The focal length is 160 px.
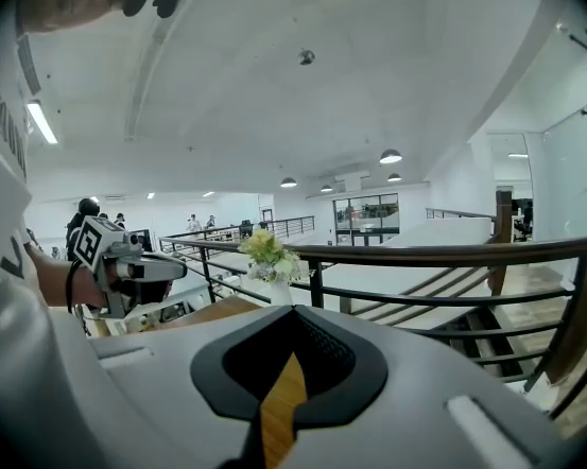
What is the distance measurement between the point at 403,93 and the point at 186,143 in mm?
5145

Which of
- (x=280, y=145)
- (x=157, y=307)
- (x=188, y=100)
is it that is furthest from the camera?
(x=280, y=145)

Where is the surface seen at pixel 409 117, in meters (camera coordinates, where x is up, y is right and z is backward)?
(2.849, 2.825, -2.806)

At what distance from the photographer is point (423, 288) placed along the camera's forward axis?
1627mm

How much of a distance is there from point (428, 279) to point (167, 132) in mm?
5682

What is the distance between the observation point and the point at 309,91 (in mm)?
2444

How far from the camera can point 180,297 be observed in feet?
3.266

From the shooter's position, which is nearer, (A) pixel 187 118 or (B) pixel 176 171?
(A) pixel 187 118

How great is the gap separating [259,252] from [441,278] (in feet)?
7.125

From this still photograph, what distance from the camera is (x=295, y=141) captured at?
430.3 cm

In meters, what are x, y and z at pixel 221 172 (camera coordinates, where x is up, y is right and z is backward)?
(1.803, -2.127, -4.285)

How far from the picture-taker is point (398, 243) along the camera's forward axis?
6.041 feet

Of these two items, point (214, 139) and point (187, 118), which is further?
point (214, 139)

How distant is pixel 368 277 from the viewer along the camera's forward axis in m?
2.091

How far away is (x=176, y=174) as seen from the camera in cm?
341.2

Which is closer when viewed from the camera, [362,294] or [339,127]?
[362,294]

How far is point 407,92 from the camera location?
2091 millimetres

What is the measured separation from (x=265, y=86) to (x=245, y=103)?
58.9cm

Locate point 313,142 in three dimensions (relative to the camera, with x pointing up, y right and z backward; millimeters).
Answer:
(2783, 602, -4402)

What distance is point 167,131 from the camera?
2.792 m

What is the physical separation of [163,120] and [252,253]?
408.2 centimetres

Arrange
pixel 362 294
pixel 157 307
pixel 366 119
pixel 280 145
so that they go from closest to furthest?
pixel 362 294, pixel 157 307, pixel 366 119, pixel 280 145

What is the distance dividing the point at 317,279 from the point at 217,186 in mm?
4560
